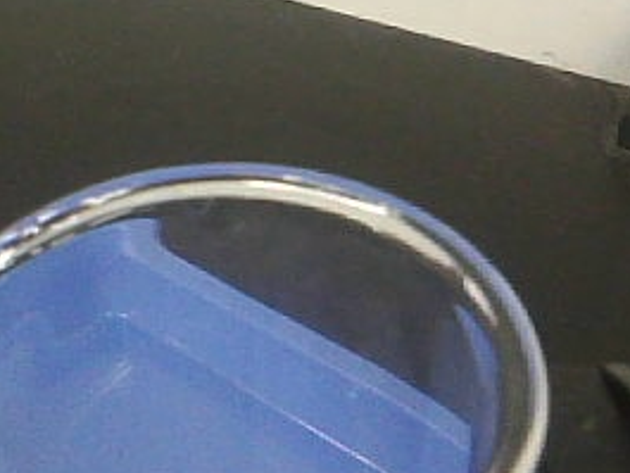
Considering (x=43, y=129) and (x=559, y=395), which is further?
(x=43, y=129)

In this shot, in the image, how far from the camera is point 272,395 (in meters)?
0.138

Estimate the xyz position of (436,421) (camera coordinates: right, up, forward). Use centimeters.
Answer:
(1.2, -1.9, 12.3)

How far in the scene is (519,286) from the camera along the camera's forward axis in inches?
23.66

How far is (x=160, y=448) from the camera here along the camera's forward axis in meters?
0.136

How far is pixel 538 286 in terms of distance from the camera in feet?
1.967

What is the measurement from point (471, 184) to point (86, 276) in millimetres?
557

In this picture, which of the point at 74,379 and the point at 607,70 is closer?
the point at 74,379

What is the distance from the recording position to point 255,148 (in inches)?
27.19

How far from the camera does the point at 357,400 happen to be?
13.5cm

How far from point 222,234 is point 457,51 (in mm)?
709

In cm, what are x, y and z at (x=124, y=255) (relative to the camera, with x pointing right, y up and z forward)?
(-2.1, -0.2, 13.2)

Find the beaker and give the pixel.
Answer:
[208, 452]

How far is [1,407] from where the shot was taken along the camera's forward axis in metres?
0.119

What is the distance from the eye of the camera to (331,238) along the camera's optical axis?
132mm

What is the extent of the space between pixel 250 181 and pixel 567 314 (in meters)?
0.472

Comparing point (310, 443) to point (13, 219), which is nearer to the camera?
point (310, 443)

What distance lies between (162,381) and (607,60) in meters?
0.698
